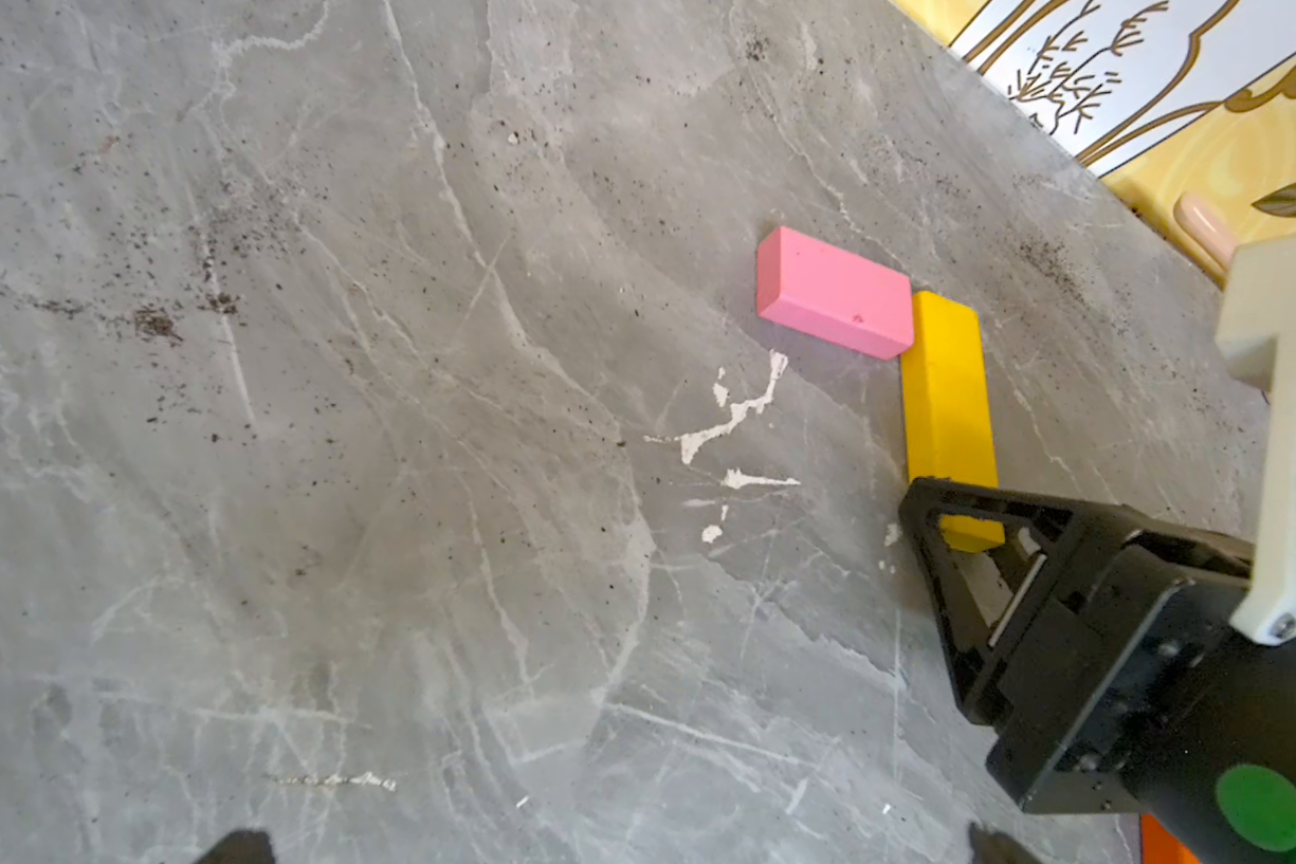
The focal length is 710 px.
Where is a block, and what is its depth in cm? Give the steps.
Position in the image: (829, 294)
Endpoints: (819, 338), (851, 254)
Size in the image = sqrt((851 - 819)^2 + (338 - 254)^2) = 90 px
Real size ≈ 3.2 cm
Depth = focal length * real size / size in the image = 710 * 3.2 / 90 = 25.2 cm
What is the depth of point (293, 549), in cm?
17.2
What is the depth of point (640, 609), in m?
0.205
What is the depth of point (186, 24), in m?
0.199
